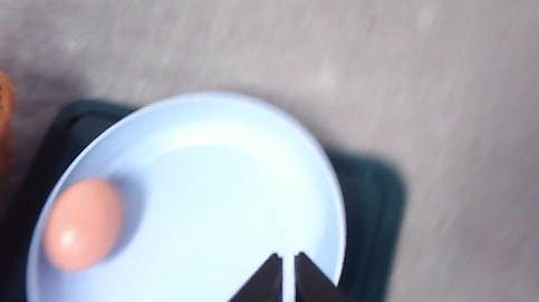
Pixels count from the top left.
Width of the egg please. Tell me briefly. Just about 43 mm.
